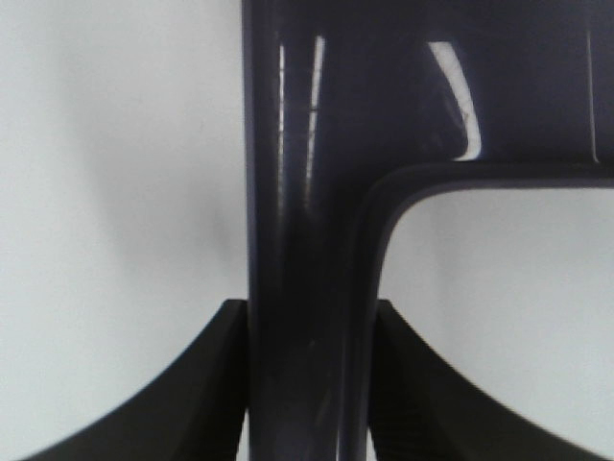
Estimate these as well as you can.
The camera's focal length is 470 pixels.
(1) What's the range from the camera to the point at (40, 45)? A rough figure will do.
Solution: 15 cm
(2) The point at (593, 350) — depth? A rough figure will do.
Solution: 18 cm
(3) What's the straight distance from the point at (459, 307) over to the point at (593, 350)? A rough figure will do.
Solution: 5 cm
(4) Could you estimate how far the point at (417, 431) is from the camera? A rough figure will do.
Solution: 7 cm
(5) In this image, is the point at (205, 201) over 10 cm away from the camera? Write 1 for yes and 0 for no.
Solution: 1
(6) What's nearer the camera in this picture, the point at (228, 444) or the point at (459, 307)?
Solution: the point at (228, 444)
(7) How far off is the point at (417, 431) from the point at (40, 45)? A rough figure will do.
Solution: 16 cm
